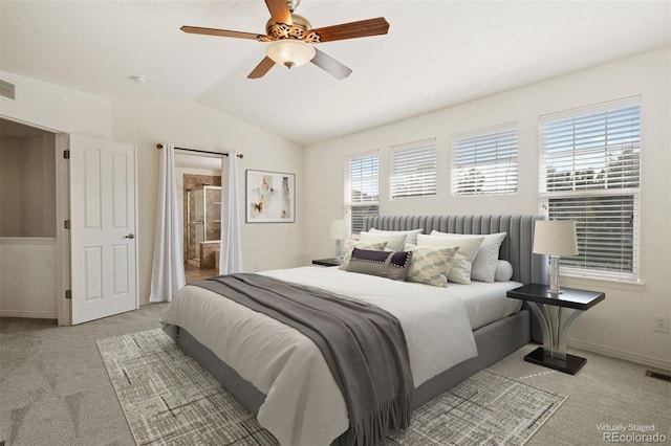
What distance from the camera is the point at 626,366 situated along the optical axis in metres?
2.82

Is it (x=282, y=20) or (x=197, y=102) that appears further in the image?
(x=197, y=102)

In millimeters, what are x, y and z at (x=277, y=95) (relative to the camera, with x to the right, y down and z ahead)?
(-762, -1667, 4551)

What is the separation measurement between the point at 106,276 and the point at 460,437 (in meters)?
4.26

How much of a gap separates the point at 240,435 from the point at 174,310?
155 cm

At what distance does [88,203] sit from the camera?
13.5ft

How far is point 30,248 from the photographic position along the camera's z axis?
13.7 feet

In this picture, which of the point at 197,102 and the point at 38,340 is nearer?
the point at 38,340

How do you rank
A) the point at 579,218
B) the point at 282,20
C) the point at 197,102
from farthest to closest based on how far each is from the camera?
the point at 197,102, the point at 579,218, the point at 282,20

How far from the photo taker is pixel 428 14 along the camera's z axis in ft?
8.97

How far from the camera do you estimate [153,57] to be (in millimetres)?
3600

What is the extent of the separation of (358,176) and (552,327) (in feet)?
11.1

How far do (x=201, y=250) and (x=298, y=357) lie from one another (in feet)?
23.7

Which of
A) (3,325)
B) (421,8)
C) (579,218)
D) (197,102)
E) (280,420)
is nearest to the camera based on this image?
(280,420)

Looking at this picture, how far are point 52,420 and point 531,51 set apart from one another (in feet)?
14.4

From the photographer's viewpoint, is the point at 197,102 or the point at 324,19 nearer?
the point at 324,19

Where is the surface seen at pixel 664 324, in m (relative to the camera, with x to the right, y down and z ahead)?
(2.63, 0.81, 2.79)

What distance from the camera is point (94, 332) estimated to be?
371 cm

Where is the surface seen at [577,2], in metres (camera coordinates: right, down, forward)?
(1.69, -1.54, 2.43)

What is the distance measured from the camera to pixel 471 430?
6.41 ft

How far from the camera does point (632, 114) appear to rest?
2.96 metres

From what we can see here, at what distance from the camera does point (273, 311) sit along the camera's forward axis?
7.25ft

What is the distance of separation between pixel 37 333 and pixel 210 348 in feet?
8.38
